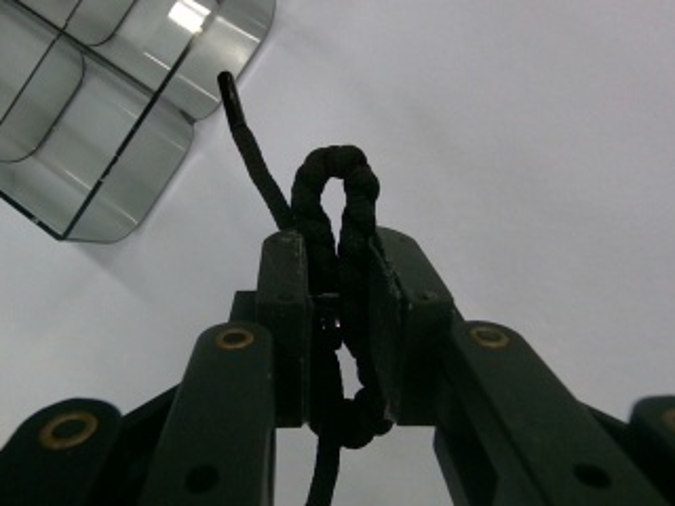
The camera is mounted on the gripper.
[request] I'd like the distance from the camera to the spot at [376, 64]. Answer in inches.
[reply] about 7.5 in
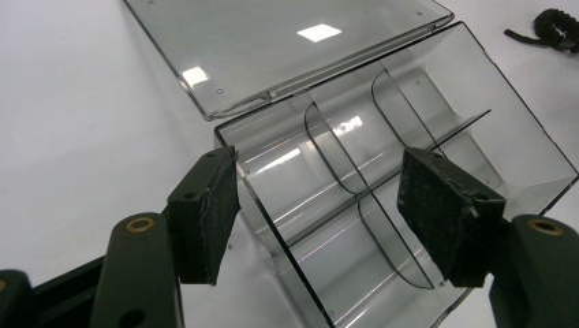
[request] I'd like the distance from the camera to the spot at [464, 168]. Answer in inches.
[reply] about 8.4 in
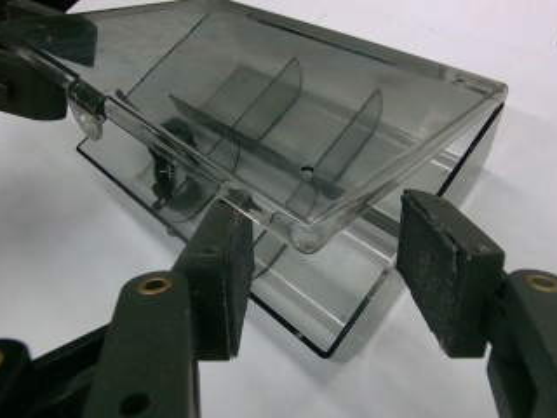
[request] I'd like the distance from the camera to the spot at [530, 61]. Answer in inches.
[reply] about 7.9 in
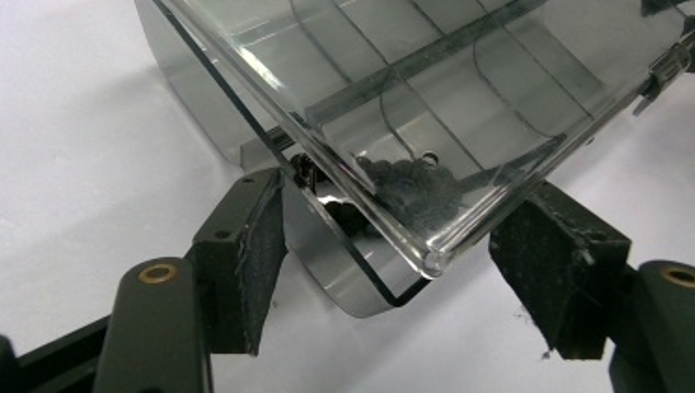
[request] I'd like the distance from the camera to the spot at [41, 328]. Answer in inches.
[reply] about 4.3 in
